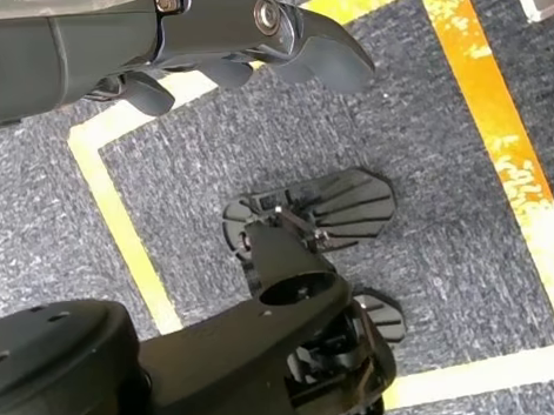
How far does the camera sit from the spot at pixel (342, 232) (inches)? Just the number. 24.9
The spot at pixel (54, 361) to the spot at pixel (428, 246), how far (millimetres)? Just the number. 521
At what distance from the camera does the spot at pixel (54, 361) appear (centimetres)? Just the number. 16.3
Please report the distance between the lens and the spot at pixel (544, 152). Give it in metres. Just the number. 0.559
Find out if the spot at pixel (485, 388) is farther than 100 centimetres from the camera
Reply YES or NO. NO
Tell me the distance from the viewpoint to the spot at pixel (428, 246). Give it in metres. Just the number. 0.619
